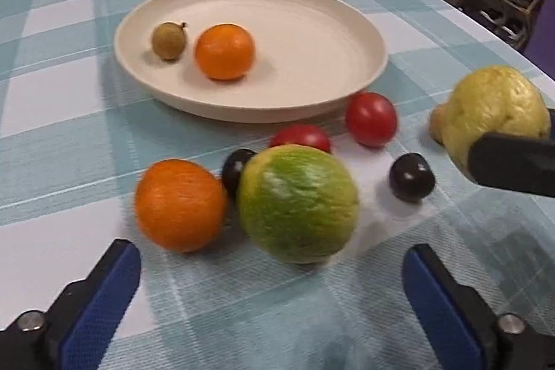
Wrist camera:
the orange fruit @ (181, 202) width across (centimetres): 3.7
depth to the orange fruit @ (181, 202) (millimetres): 141
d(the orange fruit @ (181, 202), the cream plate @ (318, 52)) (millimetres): 189
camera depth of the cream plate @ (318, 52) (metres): 0.287
